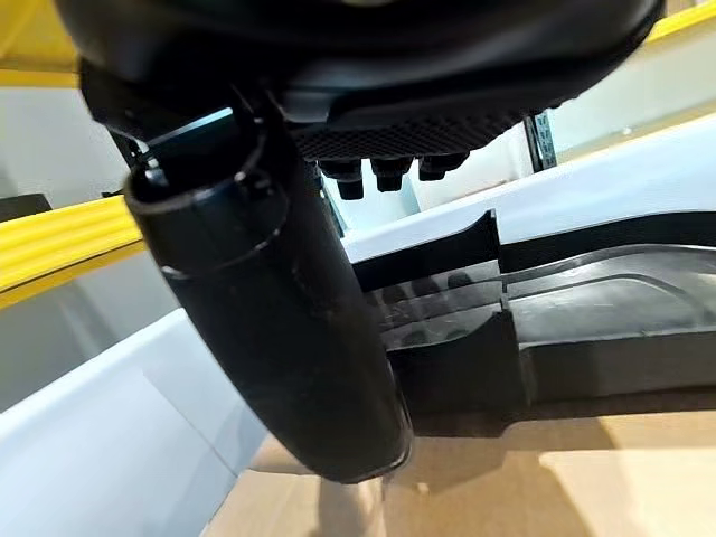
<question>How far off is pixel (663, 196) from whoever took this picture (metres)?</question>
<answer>around 0.196 metres</answer>
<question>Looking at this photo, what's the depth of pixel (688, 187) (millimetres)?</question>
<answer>around 191 millimetres</answer>
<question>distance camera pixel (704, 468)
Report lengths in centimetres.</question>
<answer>around 10.5 centimetres</answer>
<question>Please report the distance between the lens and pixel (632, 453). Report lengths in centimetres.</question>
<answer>around 11.7 centimetres</answer>
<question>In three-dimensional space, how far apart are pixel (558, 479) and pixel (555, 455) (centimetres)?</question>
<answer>around 0.9 centimetres</answer>
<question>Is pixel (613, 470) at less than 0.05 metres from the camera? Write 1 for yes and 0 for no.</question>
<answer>0</answer>
